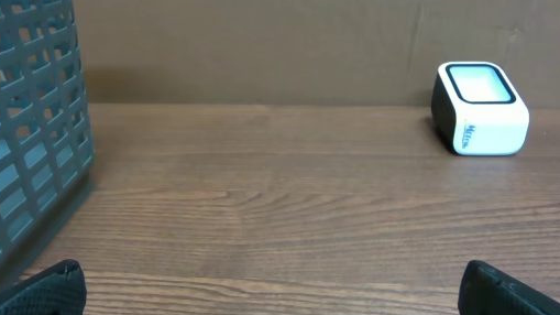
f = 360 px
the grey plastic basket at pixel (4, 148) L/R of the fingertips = left
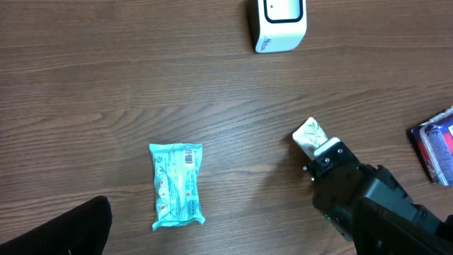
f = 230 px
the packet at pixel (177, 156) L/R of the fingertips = left
